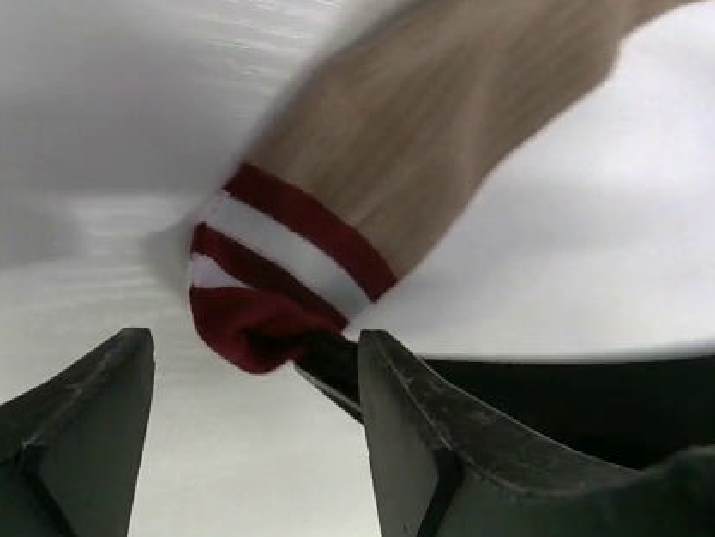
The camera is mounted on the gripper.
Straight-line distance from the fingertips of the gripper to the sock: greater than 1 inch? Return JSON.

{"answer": true}

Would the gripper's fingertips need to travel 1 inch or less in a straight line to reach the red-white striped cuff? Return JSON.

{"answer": false}

